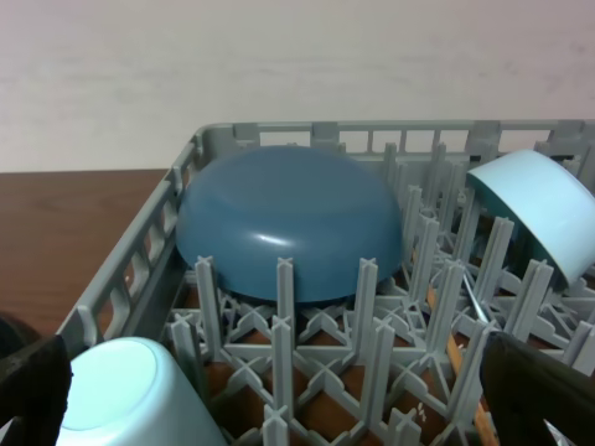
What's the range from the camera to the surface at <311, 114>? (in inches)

About 22.3 inches

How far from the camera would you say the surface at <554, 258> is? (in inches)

About 11.3 inches

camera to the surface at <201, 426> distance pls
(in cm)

About 18.3 centimetres

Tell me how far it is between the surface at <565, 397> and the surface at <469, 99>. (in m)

About 0.565 metres

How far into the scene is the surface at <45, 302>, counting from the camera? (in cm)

About 35.4 centimetres

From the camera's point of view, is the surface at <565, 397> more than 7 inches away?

No

